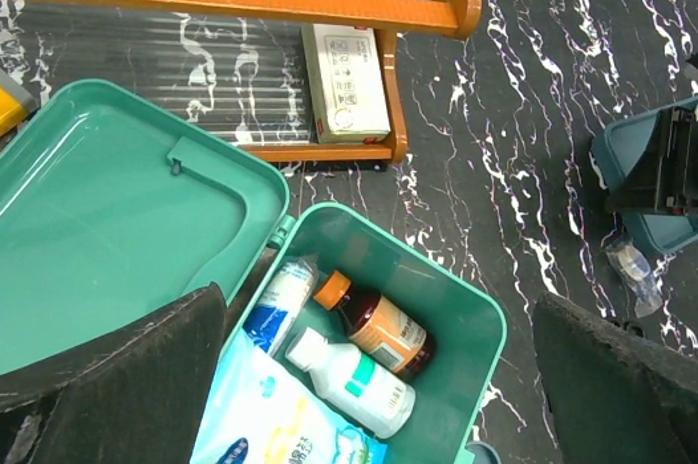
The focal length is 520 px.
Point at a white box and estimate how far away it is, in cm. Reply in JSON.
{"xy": [343, 58], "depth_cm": 44.0}
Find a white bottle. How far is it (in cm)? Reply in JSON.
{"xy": [348, 378], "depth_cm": 37.5}
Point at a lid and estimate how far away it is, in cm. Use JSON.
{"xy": [331, 292], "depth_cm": 39.7}
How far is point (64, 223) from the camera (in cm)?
30.5
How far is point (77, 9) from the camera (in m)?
0.41
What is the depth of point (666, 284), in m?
0.58
